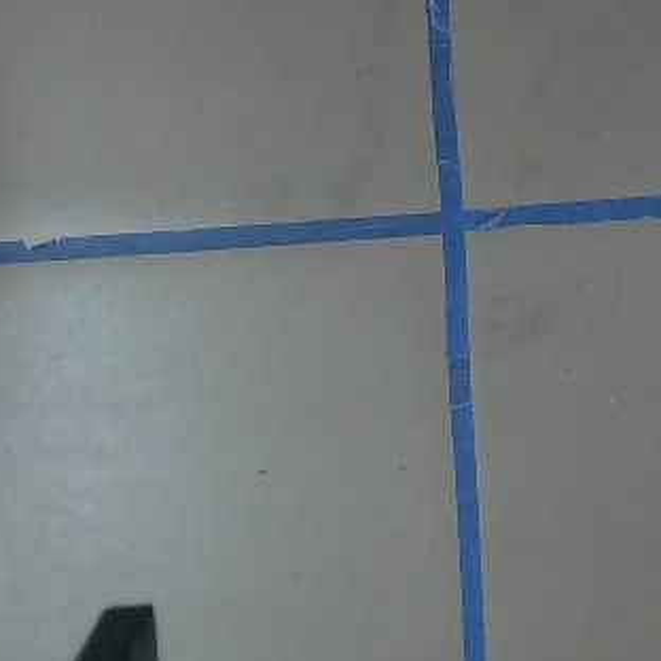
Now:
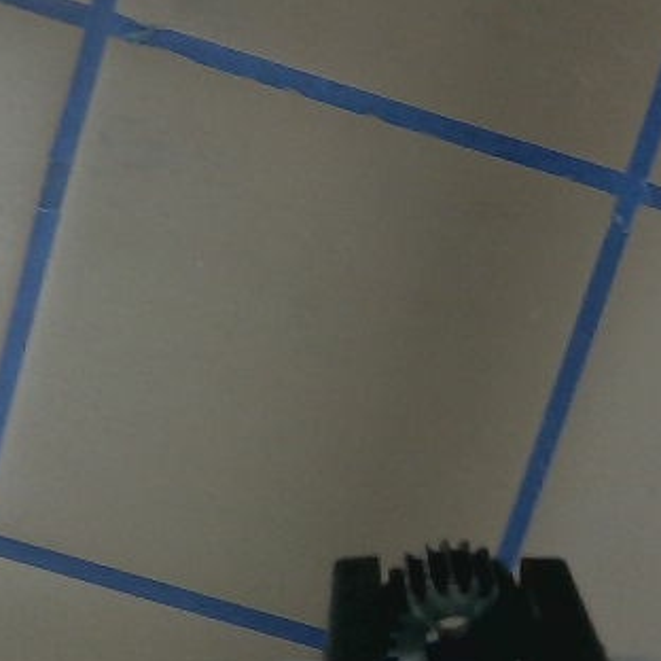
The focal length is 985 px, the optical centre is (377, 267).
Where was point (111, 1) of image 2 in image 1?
[457, 201]
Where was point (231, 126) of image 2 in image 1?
[601, 269]
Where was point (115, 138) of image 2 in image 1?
[500, 319]
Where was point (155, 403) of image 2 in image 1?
[613, 539]
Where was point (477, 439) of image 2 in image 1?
out of view
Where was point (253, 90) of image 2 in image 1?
[610, 230]
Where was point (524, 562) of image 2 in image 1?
on the gripper
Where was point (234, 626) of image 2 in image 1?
out of view
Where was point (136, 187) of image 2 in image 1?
[533, 355]
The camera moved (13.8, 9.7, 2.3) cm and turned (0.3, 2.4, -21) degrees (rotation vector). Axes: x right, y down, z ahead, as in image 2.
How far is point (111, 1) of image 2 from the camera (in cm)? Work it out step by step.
Same point in image 1: (457, 201)
Lens distortion: small
Without the rotation = (457, 201) rotated by (-0.3, -2.4, 21) degrees = (434, 232)
Parallax in x = 434 − 111 = 323 px
Pixels from centre = 434 − 377 = 57 px
Depth = (focal length × move right − pixels from centre × move ahead) ÷ parallax = (985 × 13.8 − 57 × 2.3) ÷ 323 = (13593 − 131.1) ÷ 323 = 13461.9 ÷ 323 = 41.7 cm
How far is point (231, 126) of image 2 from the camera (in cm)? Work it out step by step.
Same point in image 1: (601, 269)
Lens distortion: small
Without the rotation = (601, 269) rotated by (-0.3, -2.4, 21) degrees = (543, 346)
Parallax in x = 543 − 231 = 312 px
Pixels from centre = 543 − 377 = 166 px
Depth = (focal length × move right − pixels from centre × move ahead) ÷ parallax = (985 × 13.8 − 166 × 2.3) ÷ 312 = (13593 − 381.8) ÷ 312 = 13211.2 ÷ 312 = 42.3 cm
